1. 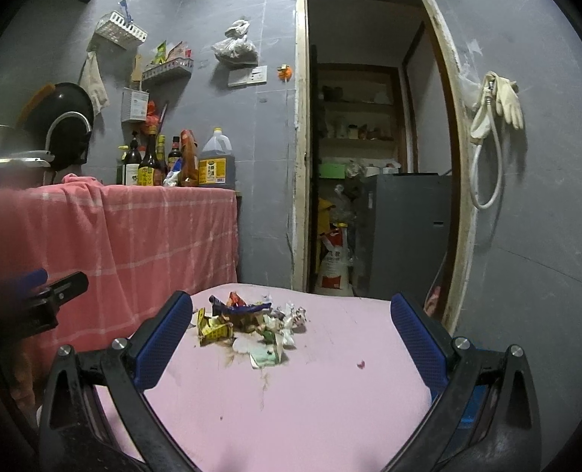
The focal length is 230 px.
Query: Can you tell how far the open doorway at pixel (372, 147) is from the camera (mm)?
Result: 1903mm or so.
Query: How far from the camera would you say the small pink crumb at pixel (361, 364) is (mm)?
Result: 255mm, roughly.
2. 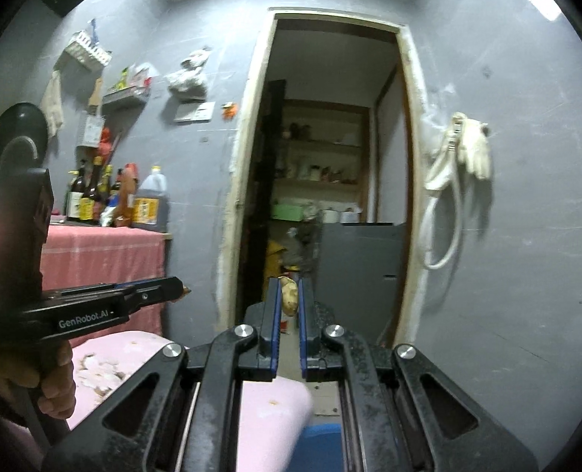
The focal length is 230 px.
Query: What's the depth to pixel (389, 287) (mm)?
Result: Pixel (389, 287) sits about 1110mm away.
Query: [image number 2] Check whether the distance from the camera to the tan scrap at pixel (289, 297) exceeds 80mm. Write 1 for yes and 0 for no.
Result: 1
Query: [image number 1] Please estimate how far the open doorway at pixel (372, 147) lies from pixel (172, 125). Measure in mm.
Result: They're about 1676mm apart.
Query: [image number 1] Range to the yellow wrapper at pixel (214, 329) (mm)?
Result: It's roughly 304mm from the lens.
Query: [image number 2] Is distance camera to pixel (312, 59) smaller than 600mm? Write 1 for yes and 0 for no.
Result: 0
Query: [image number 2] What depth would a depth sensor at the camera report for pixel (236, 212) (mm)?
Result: About 787mm.
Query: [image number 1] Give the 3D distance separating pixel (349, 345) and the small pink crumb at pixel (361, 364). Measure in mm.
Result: Around 47mm.
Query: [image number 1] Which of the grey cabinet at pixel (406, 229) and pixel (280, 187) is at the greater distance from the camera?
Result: The grey cabinet at pixel (406, 229).
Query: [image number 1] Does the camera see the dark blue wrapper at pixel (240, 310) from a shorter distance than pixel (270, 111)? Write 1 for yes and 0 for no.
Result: 1
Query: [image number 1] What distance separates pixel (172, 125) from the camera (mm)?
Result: Its depth is about 859mm.
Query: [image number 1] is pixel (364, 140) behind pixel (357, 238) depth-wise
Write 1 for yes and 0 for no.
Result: 1
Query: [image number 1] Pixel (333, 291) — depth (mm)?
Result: That's 1670mm.
